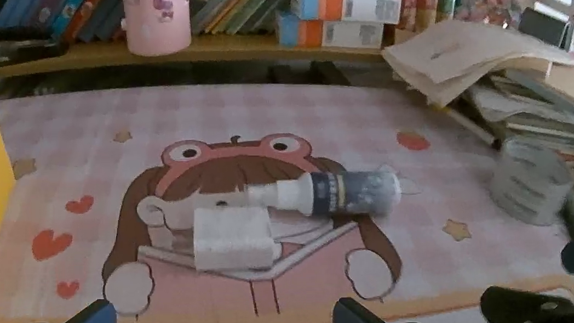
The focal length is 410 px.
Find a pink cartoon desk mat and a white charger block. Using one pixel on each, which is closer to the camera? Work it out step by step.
Pink cartoon desk mat: pixel (224, 134), depth ~ 40.7 cm
White charger block: pixel (233, 238), depth ~ 25.5 cm
Depths: 25.5 < 40.7
Closer: white charger block
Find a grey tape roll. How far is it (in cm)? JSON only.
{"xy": [528, 187], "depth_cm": 28.0}
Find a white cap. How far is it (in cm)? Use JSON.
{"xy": [294, 194], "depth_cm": 29.2}
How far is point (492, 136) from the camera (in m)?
0.389
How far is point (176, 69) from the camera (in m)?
0.598
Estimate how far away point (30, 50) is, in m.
0.516
